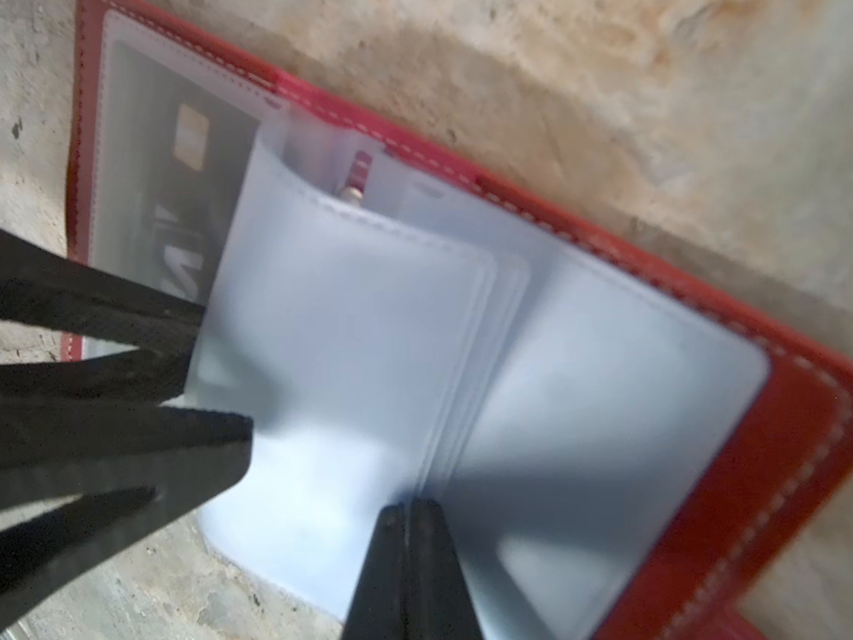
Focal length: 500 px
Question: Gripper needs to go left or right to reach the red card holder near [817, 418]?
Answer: right

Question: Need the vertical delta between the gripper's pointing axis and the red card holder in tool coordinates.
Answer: 3.9 centimeters up

